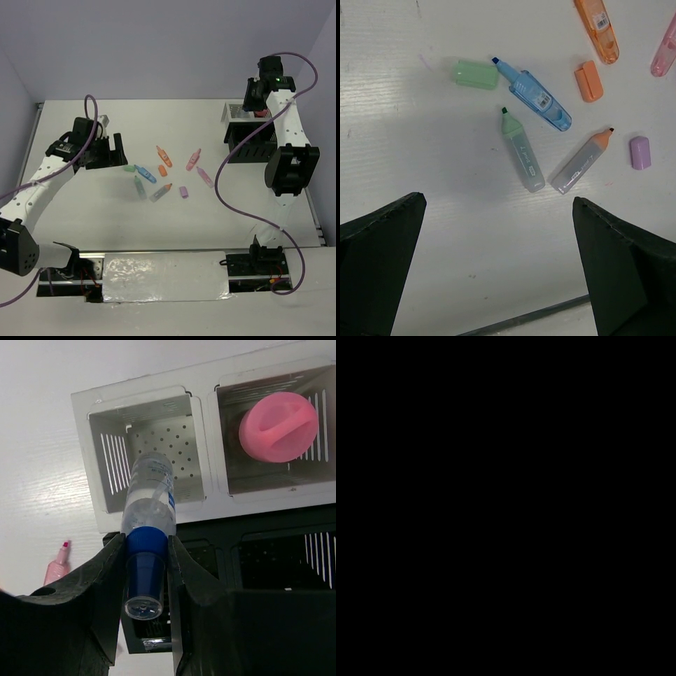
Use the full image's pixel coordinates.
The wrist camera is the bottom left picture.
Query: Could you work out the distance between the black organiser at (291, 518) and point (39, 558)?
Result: Approx. 32.2 cm.
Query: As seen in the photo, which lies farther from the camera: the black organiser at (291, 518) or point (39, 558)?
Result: Point (39, 558).
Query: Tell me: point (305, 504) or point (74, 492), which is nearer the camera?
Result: Point (305, 504).
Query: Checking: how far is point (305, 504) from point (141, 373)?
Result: Approx. 22.4 cm.
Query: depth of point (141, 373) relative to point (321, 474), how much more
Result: Approx. 10.5 cm.
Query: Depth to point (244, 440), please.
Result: Approx. 17.7 cm.
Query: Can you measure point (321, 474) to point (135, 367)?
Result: Approx. 22.4 cm.
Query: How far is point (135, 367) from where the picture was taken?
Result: Approx. 30.4 cm.
